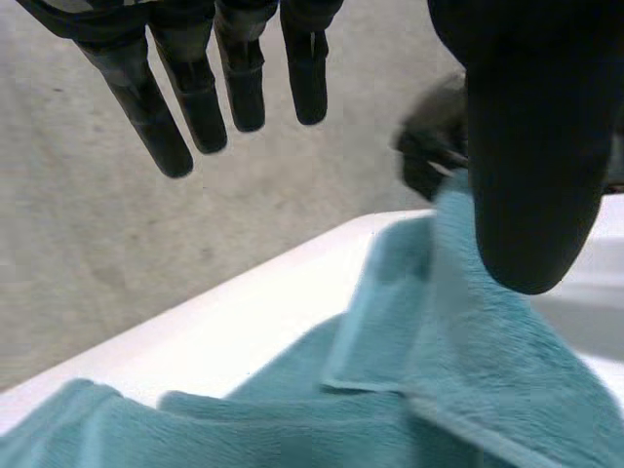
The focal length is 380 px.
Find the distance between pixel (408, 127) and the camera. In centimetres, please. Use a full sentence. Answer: Along the camera's viewing axis, pixel (408, 127) is 36.3 centimetres out.
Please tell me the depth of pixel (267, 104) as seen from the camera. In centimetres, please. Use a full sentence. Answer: Pixel (267, 104) appears at a camera distance of 86.8 centimetres.
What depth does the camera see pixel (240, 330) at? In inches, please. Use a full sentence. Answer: Relative to the camera, pixel (240, 330) sits at a depth of 21.4 inches.
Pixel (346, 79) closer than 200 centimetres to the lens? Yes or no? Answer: Yes
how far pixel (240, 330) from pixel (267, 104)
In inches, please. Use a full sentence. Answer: The distance from pixel (240, 330) to pixel (267, 104) is 21.3 inches.
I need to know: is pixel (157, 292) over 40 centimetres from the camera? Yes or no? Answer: Yes
